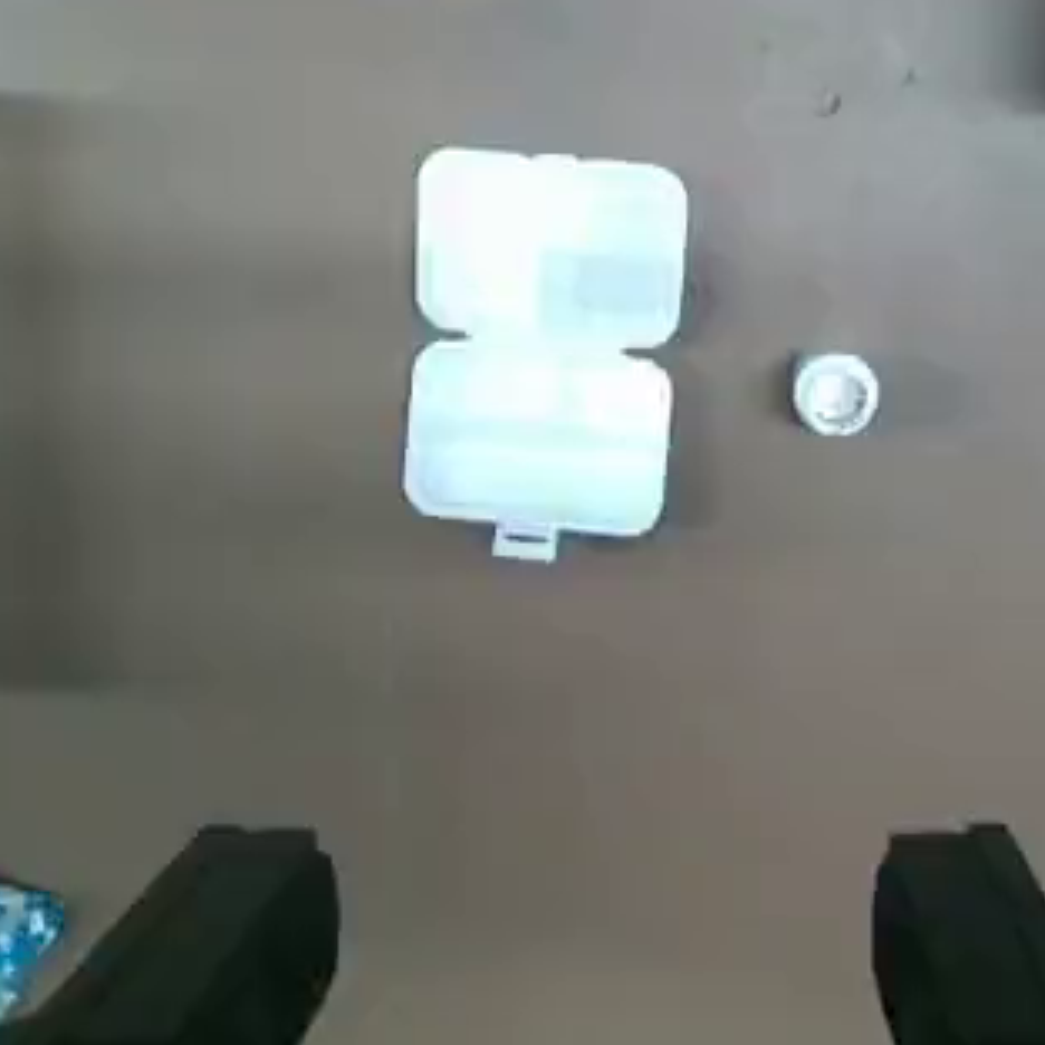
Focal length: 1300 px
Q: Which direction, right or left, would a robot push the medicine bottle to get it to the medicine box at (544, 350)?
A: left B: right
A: A
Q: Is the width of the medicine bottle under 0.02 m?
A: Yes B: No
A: B
